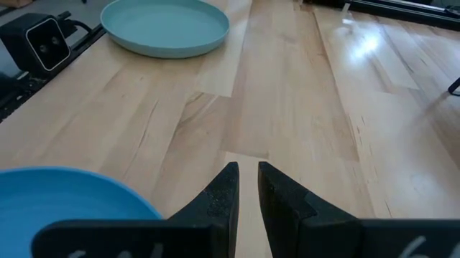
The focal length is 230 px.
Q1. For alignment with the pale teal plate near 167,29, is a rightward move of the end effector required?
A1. No.

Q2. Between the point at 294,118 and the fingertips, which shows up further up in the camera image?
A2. The point at 294,118.

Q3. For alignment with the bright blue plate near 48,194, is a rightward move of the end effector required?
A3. No.

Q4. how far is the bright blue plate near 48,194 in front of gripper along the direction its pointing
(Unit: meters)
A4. 0.032 m.

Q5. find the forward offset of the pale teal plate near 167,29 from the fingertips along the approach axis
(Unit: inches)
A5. 11.5 in.

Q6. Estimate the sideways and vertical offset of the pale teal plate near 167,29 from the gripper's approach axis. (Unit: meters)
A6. Left: 0.106 m / up: 0.077 m.

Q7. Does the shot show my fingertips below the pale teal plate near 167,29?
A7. Yes.

